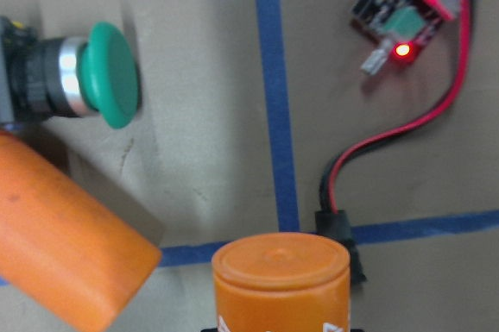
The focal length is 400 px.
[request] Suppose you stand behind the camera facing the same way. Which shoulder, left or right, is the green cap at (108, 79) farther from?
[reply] right
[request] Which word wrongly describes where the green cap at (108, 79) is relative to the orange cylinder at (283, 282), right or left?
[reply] right
